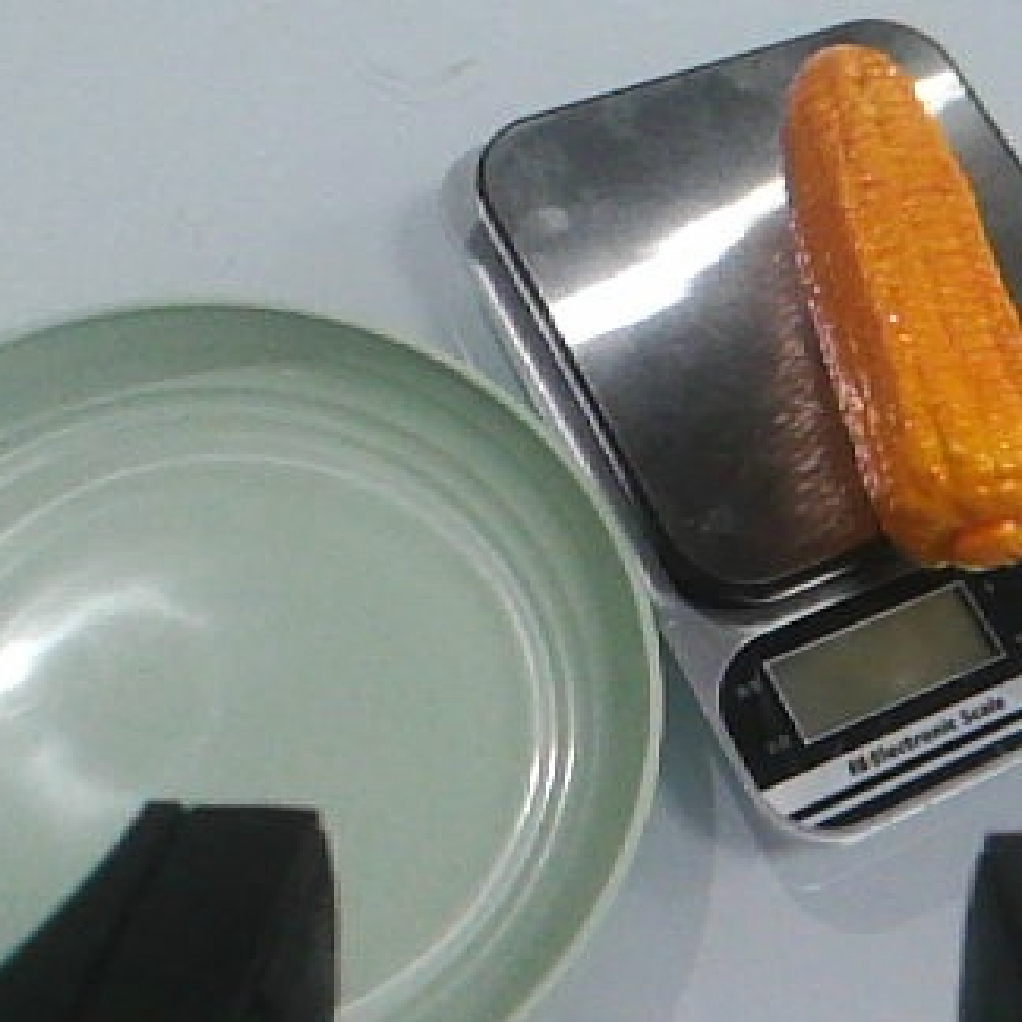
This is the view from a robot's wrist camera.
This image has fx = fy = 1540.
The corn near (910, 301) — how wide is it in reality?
4.3 centimeters

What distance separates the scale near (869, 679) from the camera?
35.1 centimeters

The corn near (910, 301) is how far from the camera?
33.3 centimeters

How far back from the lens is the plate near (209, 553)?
36.0 centimeters

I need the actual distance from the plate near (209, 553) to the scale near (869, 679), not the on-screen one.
15.5 centimeters

